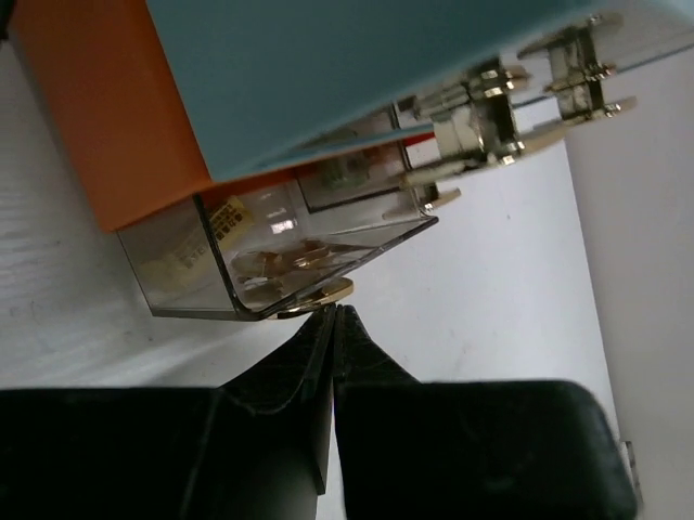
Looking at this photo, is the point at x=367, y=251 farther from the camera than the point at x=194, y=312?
Yes
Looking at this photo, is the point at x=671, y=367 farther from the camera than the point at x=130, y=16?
Yes
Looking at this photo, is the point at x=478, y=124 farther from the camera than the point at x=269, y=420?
Yes
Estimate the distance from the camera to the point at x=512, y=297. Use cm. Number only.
34.1
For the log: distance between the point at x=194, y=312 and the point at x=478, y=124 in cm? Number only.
9.2
